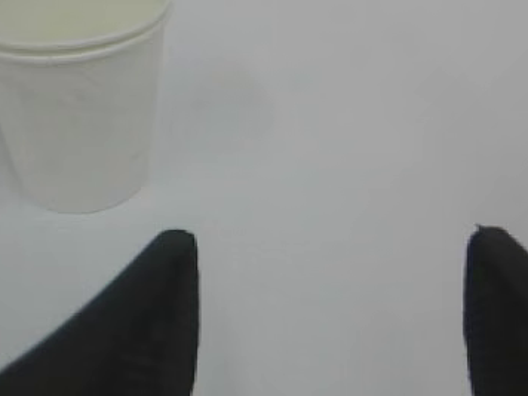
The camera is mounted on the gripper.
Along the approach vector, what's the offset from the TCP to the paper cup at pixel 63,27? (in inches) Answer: Roughly 7.2 in.
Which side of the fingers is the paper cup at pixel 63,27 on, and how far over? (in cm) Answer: It comes to 10.6 cm to the left.
